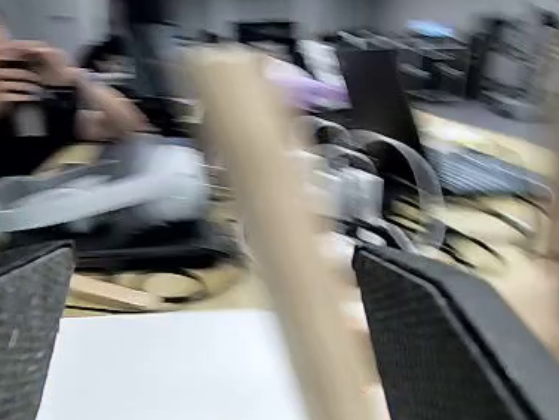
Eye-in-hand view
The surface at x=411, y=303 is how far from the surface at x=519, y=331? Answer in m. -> 0.015 metres.
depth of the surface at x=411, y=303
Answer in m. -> 0.076 metres.
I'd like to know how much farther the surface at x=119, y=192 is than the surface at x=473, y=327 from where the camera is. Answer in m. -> 0.420 metres.
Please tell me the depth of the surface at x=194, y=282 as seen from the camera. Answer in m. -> 0.499 metres.
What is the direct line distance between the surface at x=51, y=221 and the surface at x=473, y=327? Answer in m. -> 0.495 metres.
